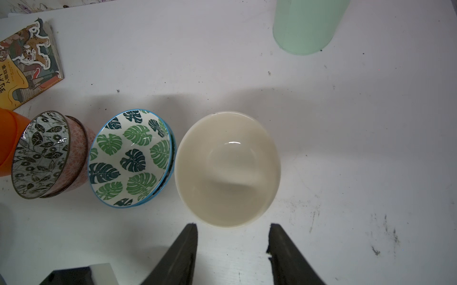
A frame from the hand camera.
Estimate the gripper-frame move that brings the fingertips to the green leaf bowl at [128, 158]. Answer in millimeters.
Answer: Left by 164 mm, down by 49 mm, forward by 154 mm
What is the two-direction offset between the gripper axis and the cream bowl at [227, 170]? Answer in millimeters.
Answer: Left by 5 mm, down by 44 mm
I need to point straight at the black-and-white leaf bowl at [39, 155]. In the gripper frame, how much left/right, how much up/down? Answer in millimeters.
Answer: Left by 310 mm, down by 47 mm
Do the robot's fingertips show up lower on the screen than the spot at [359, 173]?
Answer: Yes
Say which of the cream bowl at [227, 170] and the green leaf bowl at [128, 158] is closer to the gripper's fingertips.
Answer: The cream bowl
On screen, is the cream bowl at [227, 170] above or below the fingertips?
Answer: Above
